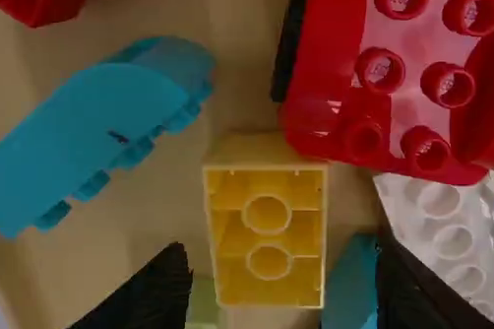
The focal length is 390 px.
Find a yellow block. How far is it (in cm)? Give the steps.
Location: (267, 240)
Opposite edges: (262, 306), (266, 132)
Span in the image = sqrt((266 - 262)**2 + (306 - 132)**2) = 174 px
Physical span ~ 5.0 cm
Depth = focal length * physical span / span in the image = 390 * 5.0 / 174 = 11.2 cm
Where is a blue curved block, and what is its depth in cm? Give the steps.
Location: (86, 127)
Opposite edges: (59, 85), (123, 168)
Span in the image = sqrt((123 - 59)**2 + (168 - 85)**2) = 105 px
Physical span ~ 2.4 cm
Depth = focal length * physical span / span in the image = 390 * 2.4 / 105 = 8.9 cm
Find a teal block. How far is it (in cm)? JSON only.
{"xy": [348, 299], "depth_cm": 11.6}
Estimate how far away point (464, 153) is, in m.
0.092
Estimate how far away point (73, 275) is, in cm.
14.4
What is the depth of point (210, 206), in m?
0.102
